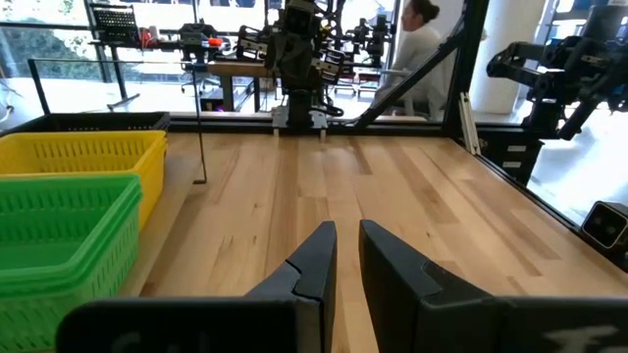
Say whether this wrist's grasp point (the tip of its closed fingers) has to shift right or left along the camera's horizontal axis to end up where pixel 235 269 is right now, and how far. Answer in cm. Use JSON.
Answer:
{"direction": "left", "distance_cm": 9.7}

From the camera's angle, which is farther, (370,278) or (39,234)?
(39,234)

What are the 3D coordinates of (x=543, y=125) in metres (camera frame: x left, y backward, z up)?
(-0.566, -0.788, 0.137)

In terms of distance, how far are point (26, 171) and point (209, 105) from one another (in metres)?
2.04

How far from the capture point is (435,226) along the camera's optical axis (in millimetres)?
421

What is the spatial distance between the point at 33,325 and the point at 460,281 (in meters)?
0.24

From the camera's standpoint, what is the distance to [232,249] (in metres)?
0.36

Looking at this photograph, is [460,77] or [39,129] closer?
[39,129]

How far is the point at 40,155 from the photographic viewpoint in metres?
0.35

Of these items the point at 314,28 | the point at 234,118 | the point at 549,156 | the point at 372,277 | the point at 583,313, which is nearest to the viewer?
the point at 583,313

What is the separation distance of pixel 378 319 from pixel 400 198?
16.44 inches

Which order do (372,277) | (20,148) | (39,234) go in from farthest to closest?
(20,148) → (39,234) → (372,277)

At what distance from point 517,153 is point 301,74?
61.0 centimetres

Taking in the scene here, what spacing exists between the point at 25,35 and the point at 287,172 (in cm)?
391.0

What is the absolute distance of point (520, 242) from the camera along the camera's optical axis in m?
0.39

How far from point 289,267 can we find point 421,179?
509mm

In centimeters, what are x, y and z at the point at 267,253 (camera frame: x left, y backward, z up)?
(5.6, -35.9, -8.4)

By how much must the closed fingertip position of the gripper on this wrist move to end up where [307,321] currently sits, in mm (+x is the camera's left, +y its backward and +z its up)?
(11, 71, 2)

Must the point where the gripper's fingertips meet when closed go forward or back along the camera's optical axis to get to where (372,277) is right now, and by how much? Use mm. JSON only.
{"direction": "back", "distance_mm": 23}

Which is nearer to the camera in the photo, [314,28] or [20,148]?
[20,148]

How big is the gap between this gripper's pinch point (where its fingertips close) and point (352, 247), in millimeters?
274

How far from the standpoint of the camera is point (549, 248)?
383 mm

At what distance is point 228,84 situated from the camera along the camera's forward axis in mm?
1674

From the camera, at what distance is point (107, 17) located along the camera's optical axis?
2.72m

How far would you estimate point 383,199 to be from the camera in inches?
18.90

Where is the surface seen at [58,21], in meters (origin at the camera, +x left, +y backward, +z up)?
(2.454, -2.980, 1.504)

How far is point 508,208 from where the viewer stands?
18.45 inches
